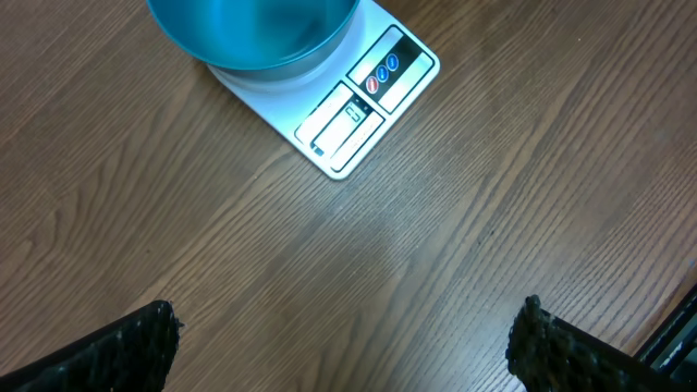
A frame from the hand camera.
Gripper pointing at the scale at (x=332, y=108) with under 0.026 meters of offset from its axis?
Yes.

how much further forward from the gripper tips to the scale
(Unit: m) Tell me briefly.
Around 0.256 meters to go.

